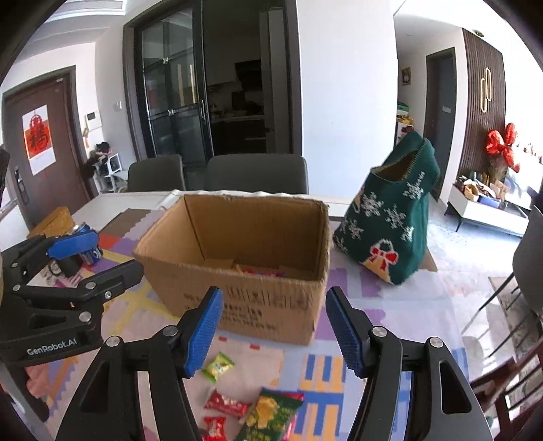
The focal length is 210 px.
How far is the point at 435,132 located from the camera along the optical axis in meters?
2.22

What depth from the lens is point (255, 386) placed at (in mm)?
216

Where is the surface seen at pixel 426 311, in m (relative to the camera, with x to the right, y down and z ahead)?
(0.263, 0.136, 0.273)

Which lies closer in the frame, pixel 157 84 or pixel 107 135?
pixel 157 84

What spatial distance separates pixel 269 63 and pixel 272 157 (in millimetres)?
1098

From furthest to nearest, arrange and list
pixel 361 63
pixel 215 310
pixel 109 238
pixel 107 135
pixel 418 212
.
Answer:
pixel 107 135 → pixel 361 63 → pixel 109 238 → pixel 418 212 → pixel 215 310

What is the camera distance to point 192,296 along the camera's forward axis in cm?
23.3

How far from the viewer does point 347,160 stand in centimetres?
124.5

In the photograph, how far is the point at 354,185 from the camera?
1.34 meters

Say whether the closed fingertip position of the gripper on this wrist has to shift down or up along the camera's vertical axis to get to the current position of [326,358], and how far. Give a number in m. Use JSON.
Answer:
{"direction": "down", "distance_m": 0.134}

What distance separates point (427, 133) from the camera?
2306 millimetres

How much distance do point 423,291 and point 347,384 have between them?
229mm

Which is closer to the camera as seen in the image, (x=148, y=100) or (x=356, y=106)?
(x=356, y=106)

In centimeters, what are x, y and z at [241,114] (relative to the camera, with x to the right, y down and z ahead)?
(-57.7, -204.6, 315.4)

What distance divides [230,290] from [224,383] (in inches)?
5.64

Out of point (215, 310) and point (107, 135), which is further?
point (107, 135)

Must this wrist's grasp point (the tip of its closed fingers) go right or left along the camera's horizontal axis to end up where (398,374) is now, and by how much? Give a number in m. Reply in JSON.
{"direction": "right", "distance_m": 0.040}

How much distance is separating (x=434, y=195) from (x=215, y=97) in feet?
12.54

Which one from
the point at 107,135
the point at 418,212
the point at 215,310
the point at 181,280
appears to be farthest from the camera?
the point at 107,135

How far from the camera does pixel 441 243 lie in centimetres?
146.7

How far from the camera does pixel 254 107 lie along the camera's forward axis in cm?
305.5

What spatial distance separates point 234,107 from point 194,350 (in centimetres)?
385.5

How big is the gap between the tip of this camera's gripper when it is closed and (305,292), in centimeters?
5.6

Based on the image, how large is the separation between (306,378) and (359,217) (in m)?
0.25

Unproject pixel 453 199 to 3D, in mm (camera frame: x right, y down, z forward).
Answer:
(1972, -373, 1661)

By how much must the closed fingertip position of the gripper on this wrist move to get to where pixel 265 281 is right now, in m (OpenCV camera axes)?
(-0.009, 0.005, 0.049)

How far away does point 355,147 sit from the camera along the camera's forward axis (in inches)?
46.33
